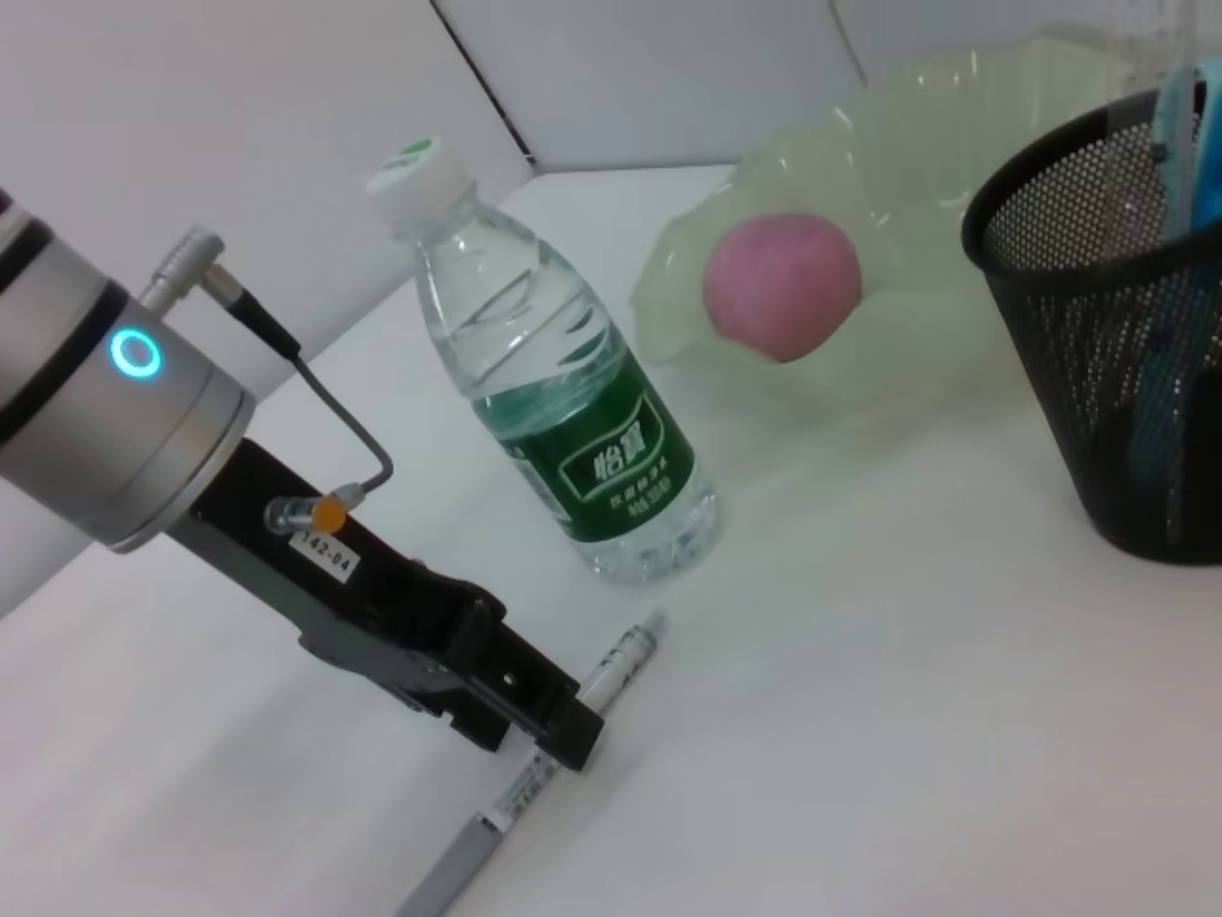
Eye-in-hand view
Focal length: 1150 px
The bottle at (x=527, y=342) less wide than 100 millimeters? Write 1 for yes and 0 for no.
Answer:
1
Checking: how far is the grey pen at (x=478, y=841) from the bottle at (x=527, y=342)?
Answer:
I get 163 millimeters.
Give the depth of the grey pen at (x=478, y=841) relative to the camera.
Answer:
Close to 373 millimeters.
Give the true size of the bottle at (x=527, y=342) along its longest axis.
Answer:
Roughly 179 millimeters at its longest.
